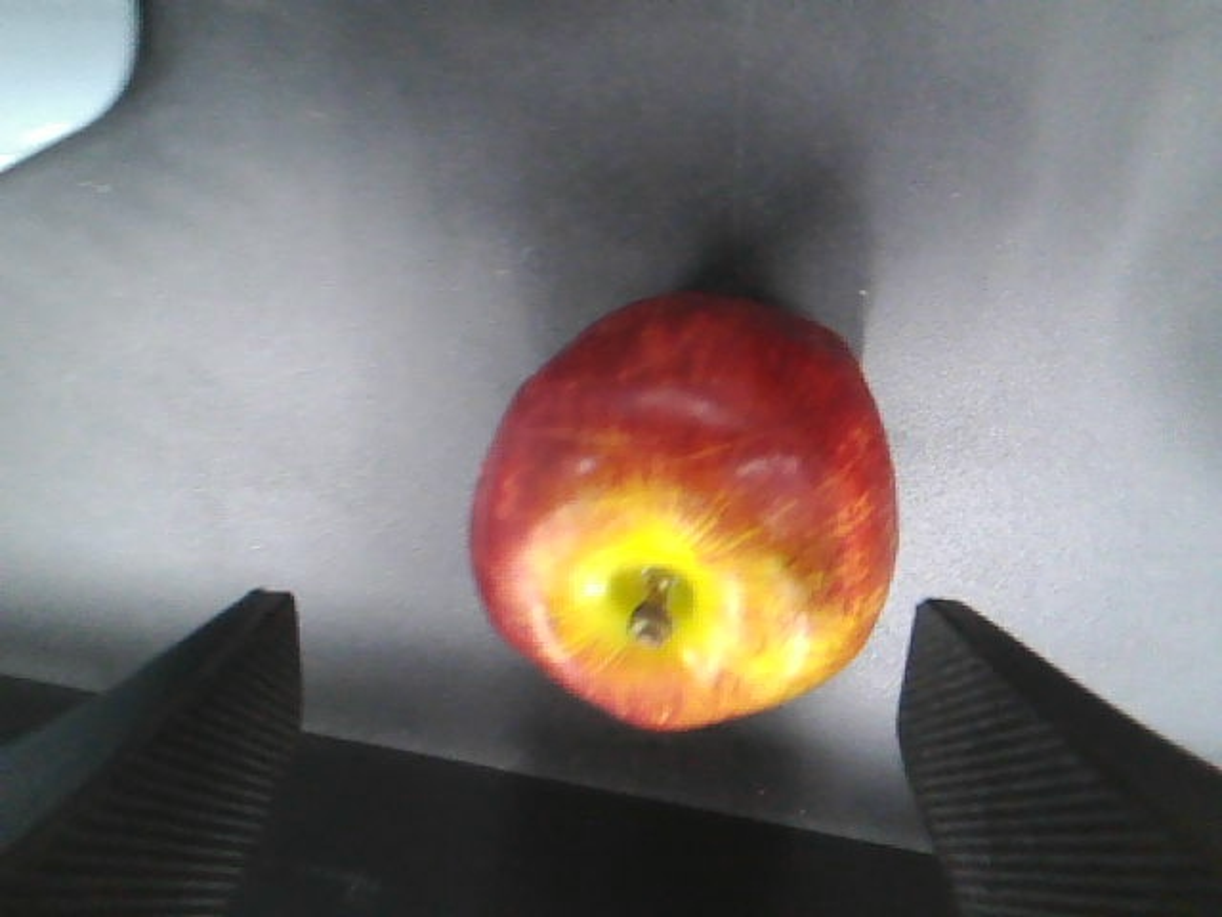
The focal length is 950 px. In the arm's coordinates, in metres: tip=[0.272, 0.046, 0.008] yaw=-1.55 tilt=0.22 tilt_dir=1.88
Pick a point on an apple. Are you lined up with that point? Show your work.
Apple: pixel (684, 507)
Where the gripper would land: (647, 566)
Offset right in the picture: about 0.005 m
Offset up in the picture: about 0.011 m
Picture right, in the arm's axes = (cos(yaw), sin(yaw)) = (cos(-1.55), sin(-1.55)) = (0.021, -1.000)
Picture up, in the arm's axes = (-sin(yaw), cos(yaw)) = (1.000, 0.021)
Move = offset right * picture right + offset up * picture up = 0.005 * (0.021, -1.000) + 0.011 * (1.000, 0.021) = (0.011, -0.005) m
Goal = tip + move = (0.272, 0.046) + (0.011, -0.005) = (0.283, 0.041) m
Length of the move = sqrt(0.011^2 + (-0.005)^2) = 0.012 m
Lined up (within 0.02 m)? 0.012 < 0.02, so yes
